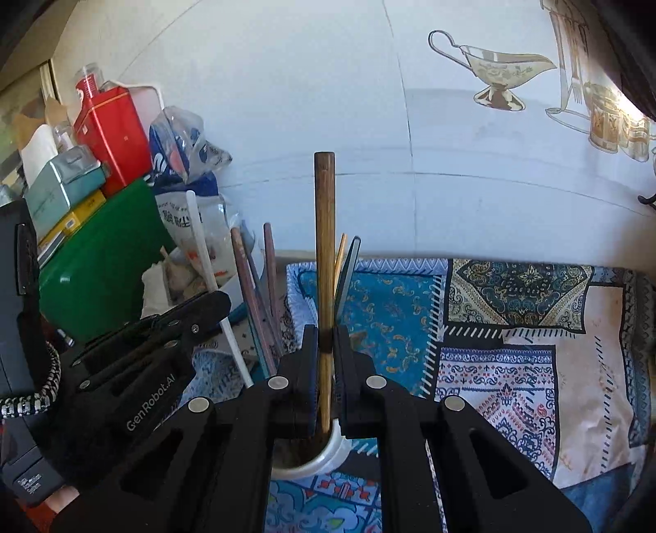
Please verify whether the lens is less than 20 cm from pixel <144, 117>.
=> nope
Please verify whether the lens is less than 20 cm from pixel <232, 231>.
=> yep
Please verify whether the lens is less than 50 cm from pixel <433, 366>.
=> yep
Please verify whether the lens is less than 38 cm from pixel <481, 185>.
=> yep
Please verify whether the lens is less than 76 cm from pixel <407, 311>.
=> yep
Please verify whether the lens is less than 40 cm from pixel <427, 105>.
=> yep
